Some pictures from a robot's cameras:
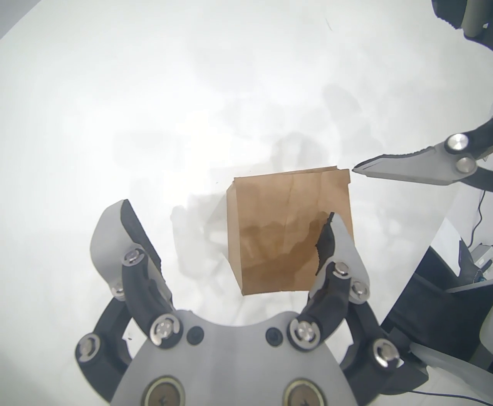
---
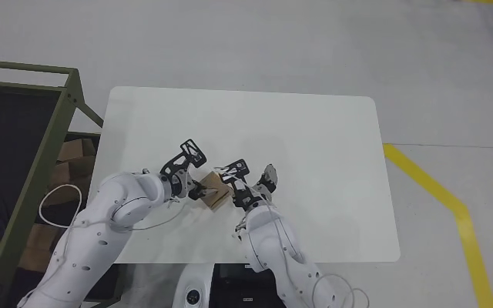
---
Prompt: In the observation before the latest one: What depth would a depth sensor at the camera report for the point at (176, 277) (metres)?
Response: Approximately 0.195 m.

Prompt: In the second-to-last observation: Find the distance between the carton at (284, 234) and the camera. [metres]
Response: Estimated at 0.127 m.

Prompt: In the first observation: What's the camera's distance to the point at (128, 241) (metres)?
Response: About 0.077 m.

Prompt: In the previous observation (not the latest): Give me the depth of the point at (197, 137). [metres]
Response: It's roughly 0.202 m from the lens.

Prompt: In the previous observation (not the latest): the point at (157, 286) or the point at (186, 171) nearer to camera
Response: The point at (157, 286) is the nearer one.

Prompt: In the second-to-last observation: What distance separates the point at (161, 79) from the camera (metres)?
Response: About 0.197 m from the camera.

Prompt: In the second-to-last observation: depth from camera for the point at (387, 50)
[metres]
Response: Maybe 0.239 m.

